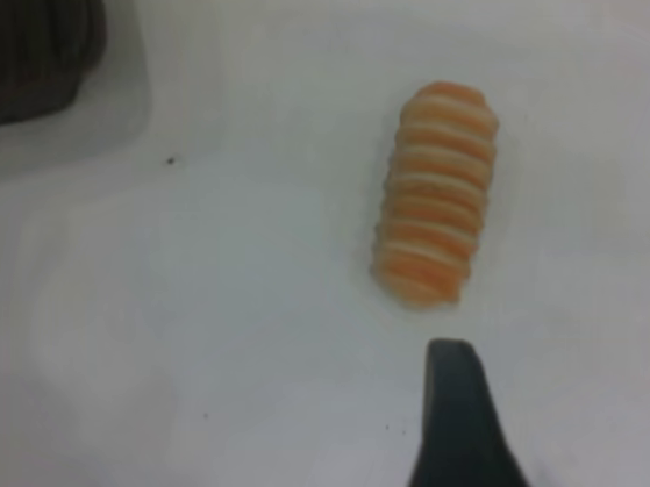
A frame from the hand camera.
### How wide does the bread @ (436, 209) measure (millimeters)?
Around 63 mm

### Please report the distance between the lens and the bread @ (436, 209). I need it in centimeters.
Around 41.4 cm

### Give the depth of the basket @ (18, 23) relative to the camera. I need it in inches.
Around 18.7 in

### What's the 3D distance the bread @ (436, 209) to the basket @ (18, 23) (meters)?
Around 0.302 m

